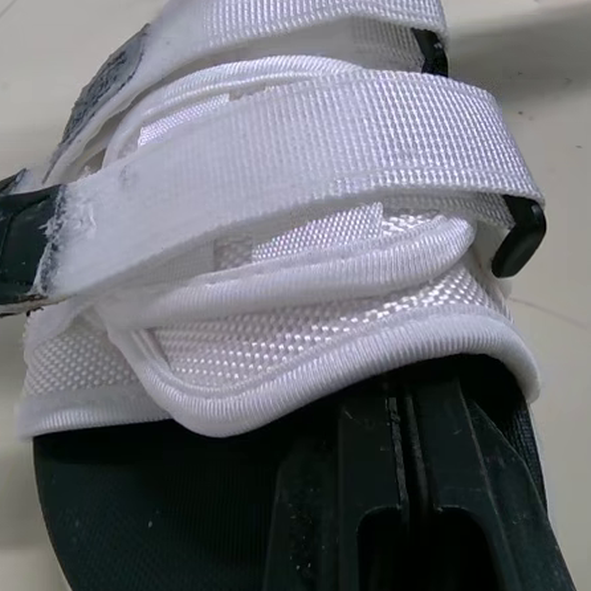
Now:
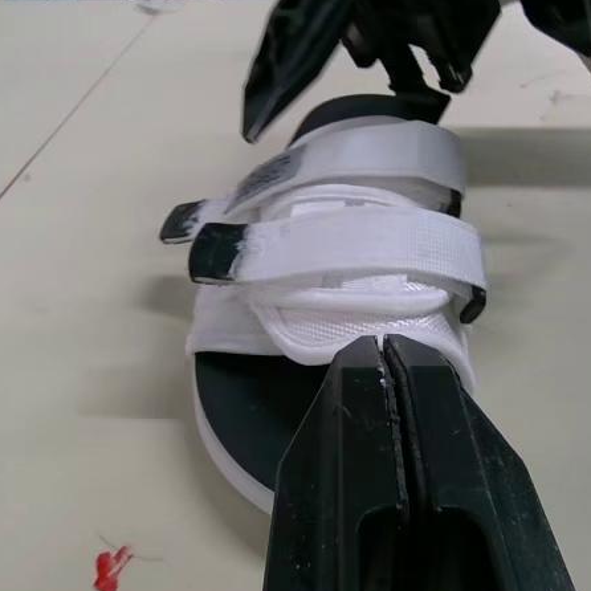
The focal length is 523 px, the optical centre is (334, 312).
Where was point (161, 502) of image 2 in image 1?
out of view
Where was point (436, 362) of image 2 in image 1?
on the gripper
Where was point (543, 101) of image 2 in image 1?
out of view
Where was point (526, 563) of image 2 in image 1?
on the gripper
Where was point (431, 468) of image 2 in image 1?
on the gripper
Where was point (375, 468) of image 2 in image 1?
on the gripper
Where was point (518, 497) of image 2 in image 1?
on the gripper
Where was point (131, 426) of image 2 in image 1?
out of view
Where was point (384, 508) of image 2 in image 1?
on the gripper
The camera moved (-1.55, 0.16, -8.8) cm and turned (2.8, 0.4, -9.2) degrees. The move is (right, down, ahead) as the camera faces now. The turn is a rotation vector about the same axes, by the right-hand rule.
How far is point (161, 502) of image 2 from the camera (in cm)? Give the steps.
Match in image 1: out of view, so can't triangulate
Depth ≈ 17.1 cm
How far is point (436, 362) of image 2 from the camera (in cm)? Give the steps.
Match in image 1: it moves with the camera, so can't triangulate
Depth ≈ 7.7 cm
